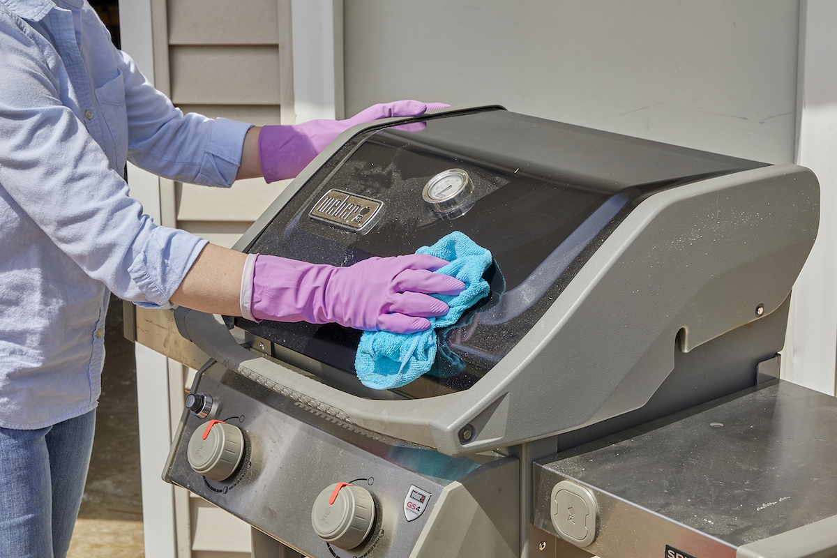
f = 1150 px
- measured depth of the weber logo badge at column 347, row 210: 1.54 metres
- the blue microfiber cloth at column 420, row 347–the shirt cuff at column 164, row 264 distance: 0.33 metres
- the shirt cuff at column 164, row 264 camera range: 1.37 metres
- sensor-to-black grill lid distance: 1.40 metres
